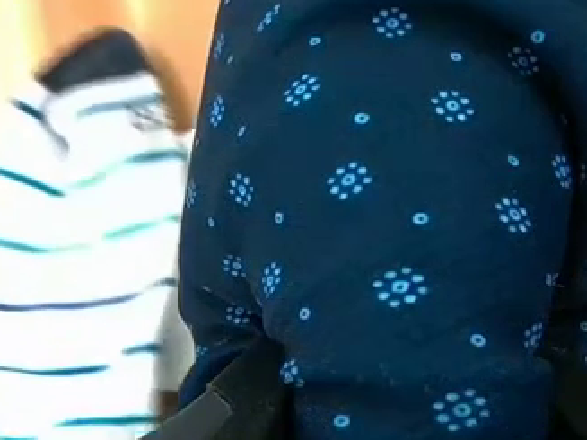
Is point (187, 31) more than 0.3 metres from where the picture was taken? (Y/N)
Answer: N
Do you think point (205, 316) or point (113, 329) is closer to the camera?
Answer: point (205, 316)
What's the z-distance of point (327, 336) from the camera?
Answer: approx. 0.070 metres
In three-dimensional space, how far apart are point (160, 327) and point (187, 31)?
Answer: approx. 0.100 metres
I need to know: is point (277, 228) over 0.1 metres from the camera? (Y/N)
Answer: N
